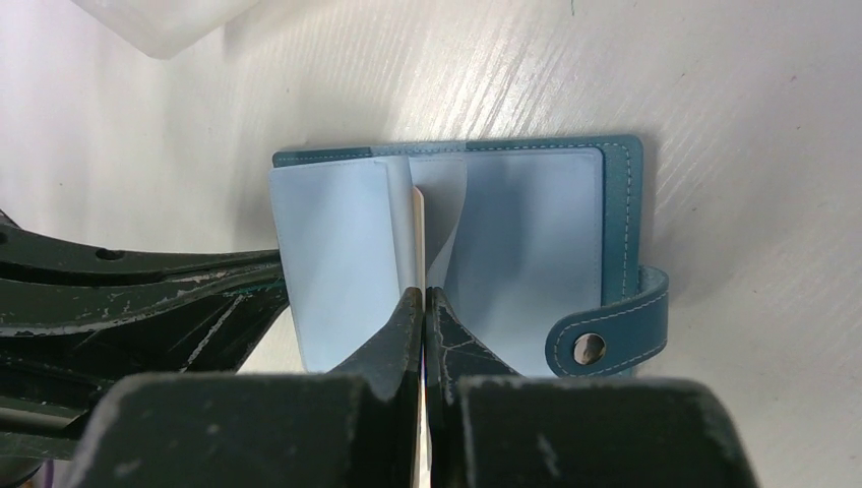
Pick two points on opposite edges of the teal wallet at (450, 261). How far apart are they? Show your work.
Real span ≈ 14.2 cm
Edges: (285, 268), (637, 254)
Span in pixels = √((637 - 285)² + (268 - 254)²) = 352 px
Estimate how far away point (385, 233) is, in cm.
17.5
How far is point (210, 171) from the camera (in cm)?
23.7
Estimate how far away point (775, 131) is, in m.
0.120
